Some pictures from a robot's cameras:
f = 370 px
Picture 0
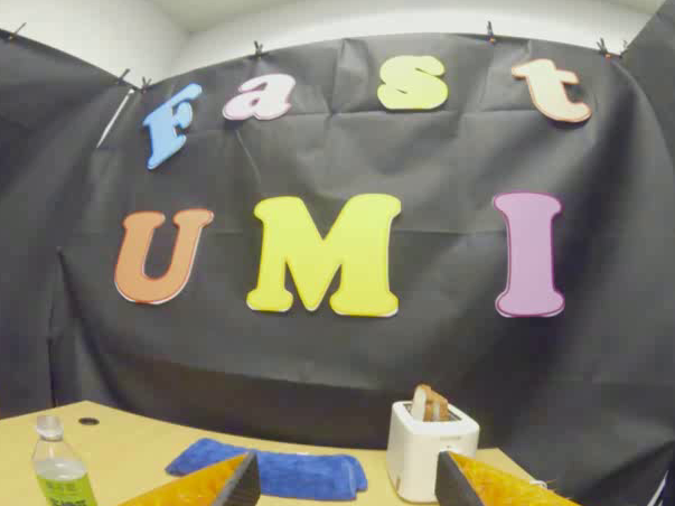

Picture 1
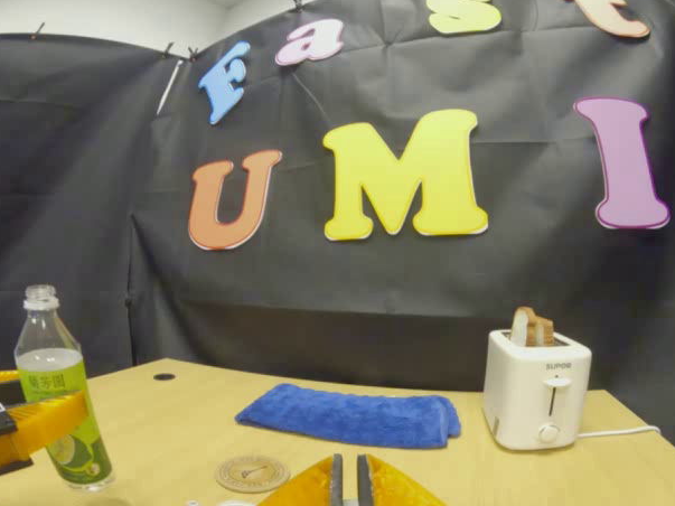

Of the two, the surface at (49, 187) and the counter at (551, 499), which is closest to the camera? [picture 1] counter at (551, 499)
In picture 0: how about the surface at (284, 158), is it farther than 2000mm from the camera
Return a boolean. False
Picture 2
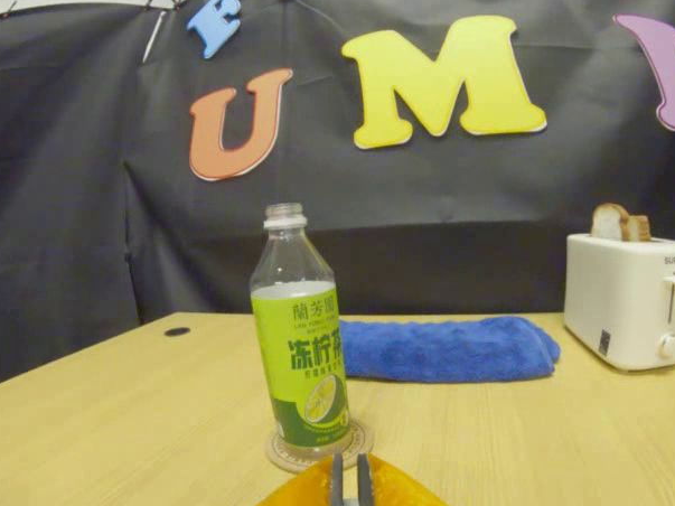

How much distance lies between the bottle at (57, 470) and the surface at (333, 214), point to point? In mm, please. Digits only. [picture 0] 802
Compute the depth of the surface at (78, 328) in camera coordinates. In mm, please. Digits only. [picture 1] 1000
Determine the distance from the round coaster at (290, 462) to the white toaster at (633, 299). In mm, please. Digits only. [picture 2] 411
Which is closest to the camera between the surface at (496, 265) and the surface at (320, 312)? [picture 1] surface at (496, 265)
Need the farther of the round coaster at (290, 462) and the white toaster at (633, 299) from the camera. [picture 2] white toaster
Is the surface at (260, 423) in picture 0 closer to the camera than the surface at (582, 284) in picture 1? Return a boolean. False
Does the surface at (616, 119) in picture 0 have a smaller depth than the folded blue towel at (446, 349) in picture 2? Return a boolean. False
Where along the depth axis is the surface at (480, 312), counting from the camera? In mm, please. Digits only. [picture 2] 684
